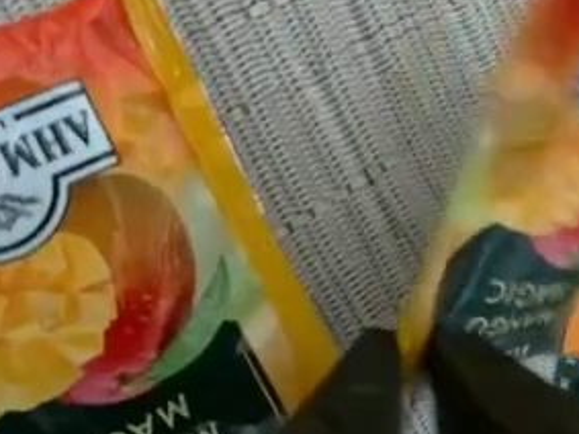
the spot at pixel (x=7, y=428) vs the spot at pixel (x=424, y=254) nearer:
spot at pixel (x=7, y=428)
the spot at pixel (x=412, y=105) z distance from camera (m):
0.114
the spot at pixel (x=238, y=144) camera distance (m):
0.104
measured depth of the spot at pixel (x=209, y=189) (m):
0.101
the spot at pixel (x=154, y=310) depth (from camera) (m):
0.098
